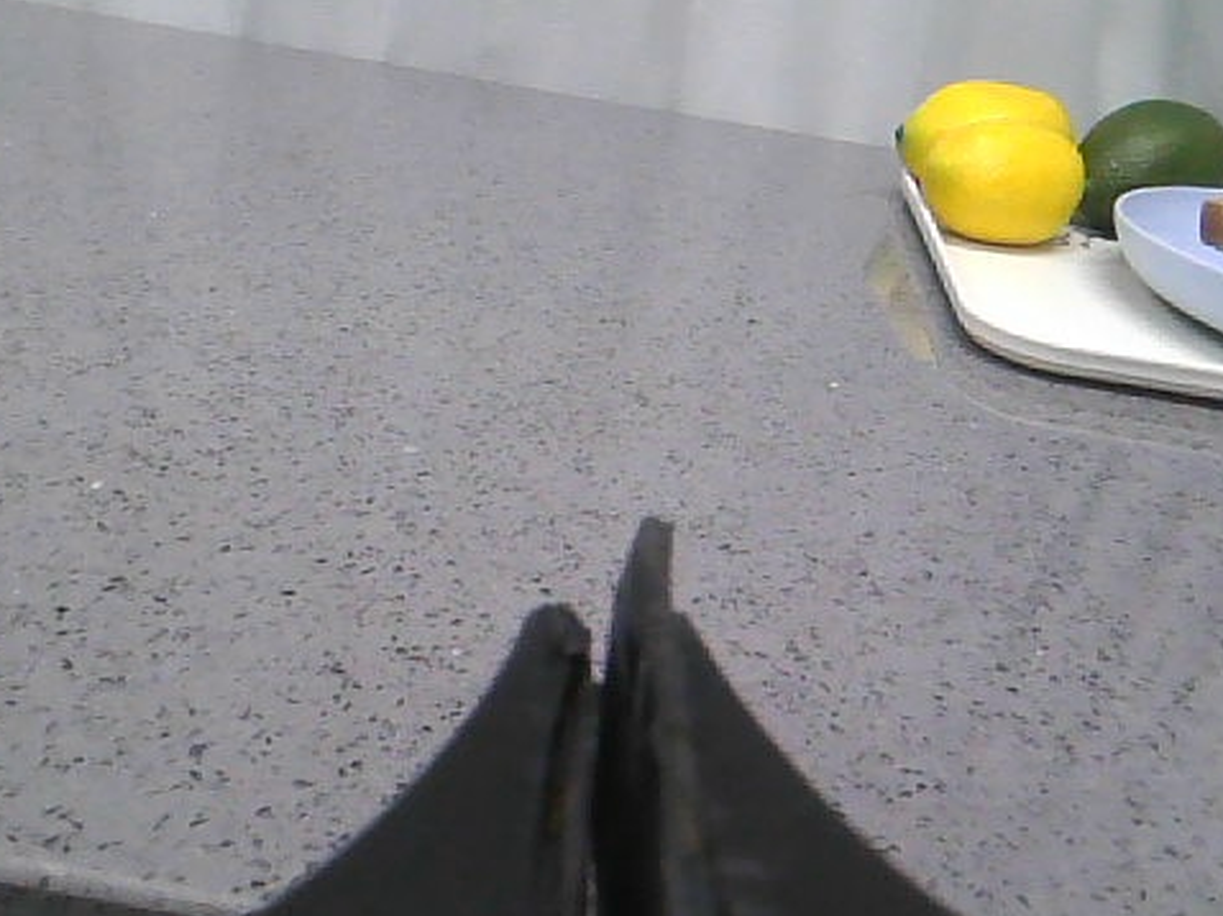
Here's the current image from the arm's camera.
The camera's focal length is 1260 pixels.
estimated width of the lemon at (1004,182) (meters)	0.068
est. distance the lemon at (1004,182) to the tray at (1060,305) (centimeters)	6.7
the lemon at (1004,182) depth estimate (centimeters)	54.0
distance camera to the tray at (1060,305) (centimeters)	50.5
